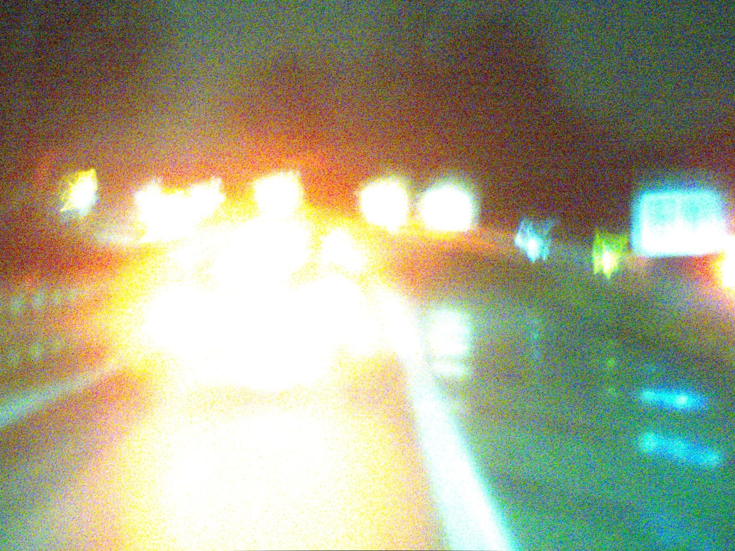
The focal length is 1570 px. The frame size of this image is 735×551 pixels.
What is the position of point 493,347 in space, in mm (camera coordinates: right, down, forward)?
(4998, 2838, 62666)

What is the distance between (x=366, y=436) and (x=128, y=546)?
4.88 m

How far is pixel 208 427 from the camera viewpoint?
1403 centimetres

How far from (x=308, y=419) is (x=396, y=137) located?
58193 mm

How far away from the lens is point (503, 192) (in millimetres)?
62515

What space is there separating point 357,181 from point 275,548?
64.1 meters

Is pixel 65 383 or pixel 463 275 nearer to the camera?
pixel 65 383

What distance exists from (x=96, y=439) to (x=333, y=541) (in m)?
4.79

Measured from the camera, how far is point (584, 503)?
9456mm

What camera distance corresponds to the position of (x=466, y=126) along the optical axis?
62290 mm

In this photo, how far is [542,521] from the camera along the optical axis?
8912 millimetres

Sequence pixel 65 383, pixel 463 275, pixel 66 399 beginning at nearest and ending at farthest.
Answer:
1. pixel 66 399
2. pixel 65 383
3. pixel 463 275

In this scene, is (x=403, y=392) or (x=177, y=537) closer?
(x=177, y=537)

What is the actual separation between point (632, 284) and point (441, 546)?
2540 cm

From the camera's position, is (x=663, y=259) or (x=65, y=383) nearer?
(x=65, y=383)

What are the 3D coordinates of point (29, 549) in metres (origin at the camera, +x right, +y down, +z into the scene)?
(-1.74, 1.40, 8.12)

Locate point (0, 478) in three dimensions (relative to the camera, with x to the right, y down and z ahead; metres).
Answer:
(-2.45, 1.35, 10.50)

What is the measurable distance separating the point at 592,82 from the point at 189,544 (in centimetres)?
2570

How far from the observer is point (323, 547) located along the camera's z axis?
26.5 feet

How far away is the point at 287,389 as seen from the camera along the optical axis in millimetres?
14377

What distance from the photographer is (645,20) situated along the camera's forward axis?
106ft

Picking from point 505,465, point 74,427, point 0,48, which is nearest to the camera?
point 505,465

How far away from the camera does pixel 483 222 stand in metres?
62.7
